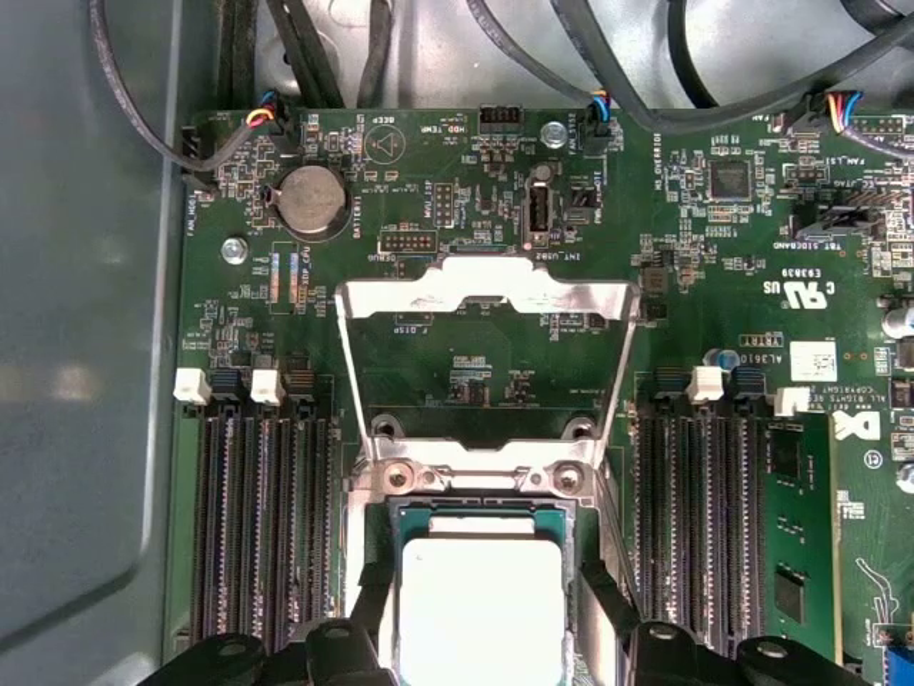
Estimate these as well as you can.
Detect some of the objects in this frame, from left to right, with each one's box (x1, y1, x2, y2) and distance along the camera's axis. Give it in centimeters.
green motherboard: [164, 109, 914, 682], 15.3 cm
black memory slot: [190, 417, 221, 645], 15.8 cm
metal screw: [220, 237, 248, 266], 16.7 cm
black memory slot: [237, 416, 258, 635], 16.0 cm
black memory slot: [257, 417, 280, 650], 16.0 cm
black cable: [266, 0, 328, 109], 18.2 cm
black memory slot: [267, 419, 294, 653], 16.0 cm
black cable: [286, 0, 346, 109], 18.4 cm
black cable: [357, 0, 393, 109], 18.4 cm
black cable: [466, 0, 593, 106], 11.9 cm
metal screw: [540, 121, 568, 150], 16.6 cm
black cable: [551, 0, 914, 134], 12.0 cm
metal screw: [553, 464, 583, 494], 15.4 cm
metal screw: [650, 625, 677, 640], 10.3 cm
black cable: [667, 0, 718, 109], 17.1 cm
metal screw: [757, 642, 788, 659], 9.7 cm
metal screw: [897, 463, 914, 494], 15.7 cm

